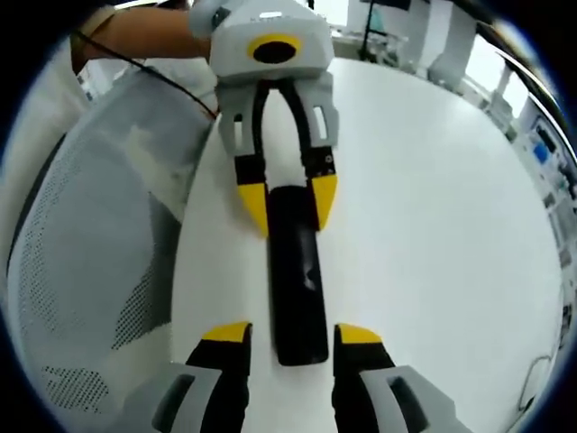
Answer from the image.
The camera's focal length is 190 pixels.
Of the spot at pixel x=310, y=228 and the spot at pixel x=235, y=115, which is a longer way from the camera? The spot at pixel x=310, y=228.
How far away from the viewer does the spot at pixel x=318, y=364 sit? Don't use digits. Twelve centimetres.
How far is the spot at pixel x=264, y=375 from me, looking through this camera? Don't use digits. Twelve centimetres.
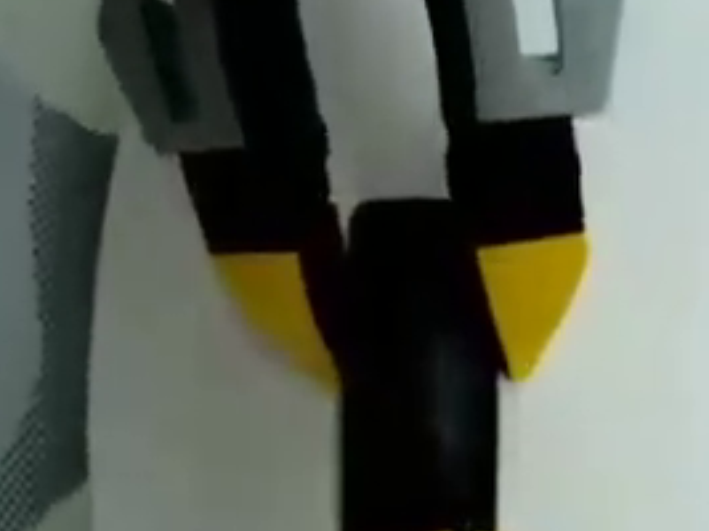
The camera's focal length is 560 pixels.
Of the spot at pixel x=110, y=404 and the spot at pixel x=659, y=43, which is a longer way from the camera? The spot at pixel x=110, y=404.
How far away from the viewer does the spot at pixel x=566, y=436 sit? Don't use digits. Thirteen centimetres.
How far is the spot at pixel x=144, y=383 from me, looking through this camera? Don't use digits. Sixteen centimetres.
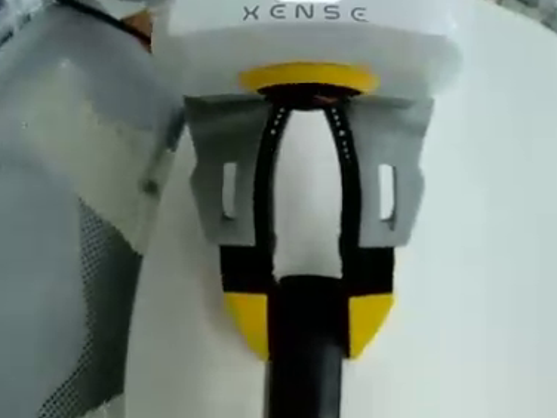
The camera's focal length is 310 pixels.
Of the spot at pixel x=249, y=309 and the spot at pixel x=505, y=285, which is a longer way from the camera? The spot at pixel x=505, y=285.
How far away from the viewer does the spot at pixel x=436, y=211 sit? Don't use digits. Twenty centimetres.
How far is the spot at pixel x=417, y=180 from me, looking through this camera? Don't use digits. Eleven centimetres.
